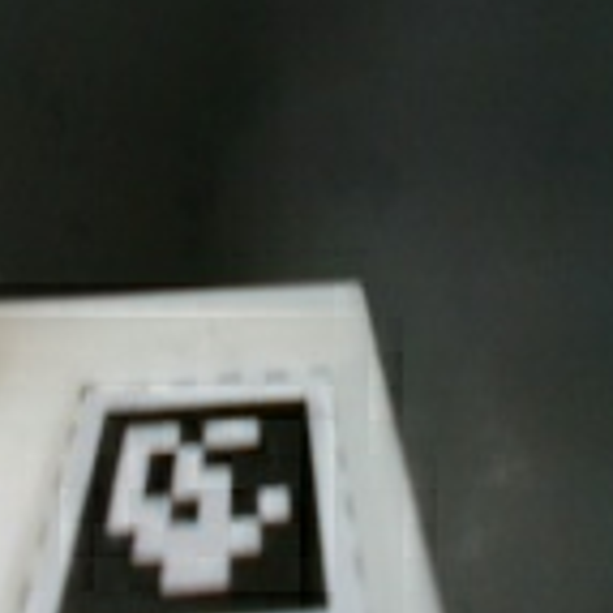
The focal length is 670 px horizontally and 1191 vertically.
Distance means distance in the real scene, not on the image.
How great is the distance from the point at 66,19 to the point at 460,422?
0.293 ft

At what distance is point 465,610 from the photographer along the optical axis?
153 mm

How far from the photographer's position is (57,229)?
0.13m

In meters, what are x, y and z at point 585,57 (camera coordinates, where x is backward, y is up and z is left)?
(-0.129, 0.026, -0.051)

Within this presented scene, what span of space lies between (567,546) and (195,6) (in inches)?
4.01

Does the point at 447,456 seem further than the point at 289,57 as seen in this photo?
Yes

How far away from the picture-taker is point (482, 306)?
13.7cm

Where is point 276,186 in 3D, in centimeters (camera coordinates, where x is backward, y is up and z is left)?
(-12.9, 1.3, 0.6)

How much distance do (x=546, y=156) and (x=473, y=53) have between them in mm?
19

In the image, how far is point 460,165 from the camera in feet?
0.43

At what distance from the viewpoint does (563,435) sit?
0.14m

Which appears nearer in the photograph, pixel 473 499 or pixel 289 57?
pixel 289 57

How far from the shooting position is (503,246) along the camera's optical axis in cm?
13.5

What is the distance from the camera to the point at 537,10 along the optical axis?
126 millimetres

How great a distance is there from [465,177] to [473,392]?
0.03 meters

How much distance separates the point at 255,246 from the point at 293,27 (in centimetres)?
2.5

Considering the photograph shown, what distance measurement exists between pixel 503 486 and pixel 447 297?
2.8 centimetres

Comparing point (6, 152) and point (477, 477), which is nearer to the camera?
point (6, 152)

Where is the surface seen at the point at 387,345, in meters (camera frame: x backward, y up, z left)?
(-0.138, -0.004, -0.016)

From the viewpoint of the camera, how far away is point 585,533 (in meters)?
0.15

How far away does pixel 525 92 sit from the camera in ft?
0.42
